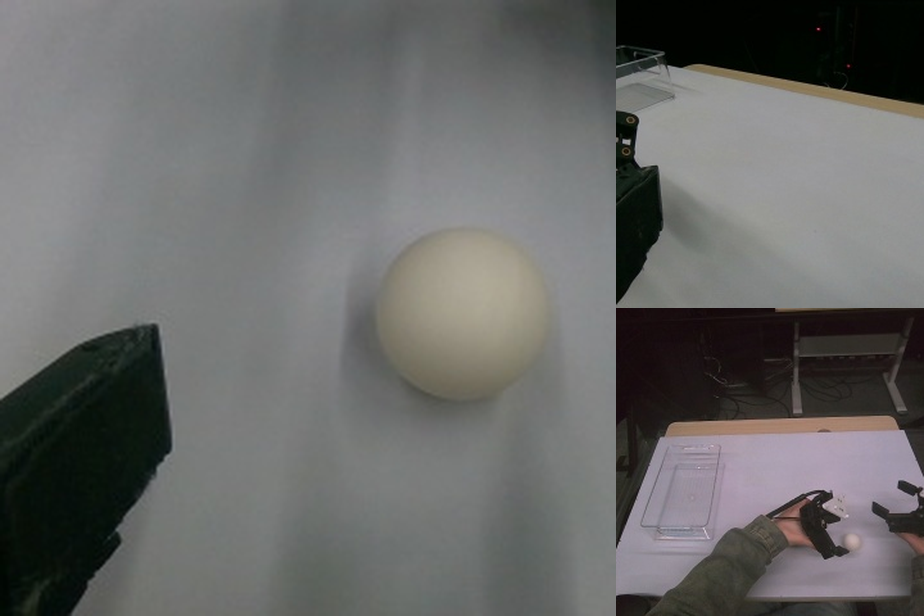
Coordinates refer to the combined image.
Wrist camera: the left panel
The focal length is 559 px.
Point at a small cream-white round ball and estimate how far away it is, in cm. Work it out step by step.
Location: (463, 312)
Edges: (375, 315), (550, 315)
Size in the image = 550 − 375 = 175 px
Real size ≈ 3.9 cm
Depth = focal length × real size / size in the image = 559 × 3.9 / 175 = 12.5 cm
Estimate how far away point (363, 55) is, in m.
0.196
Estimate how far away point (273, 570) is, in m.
0.126
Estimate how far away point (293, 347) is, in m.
0.150
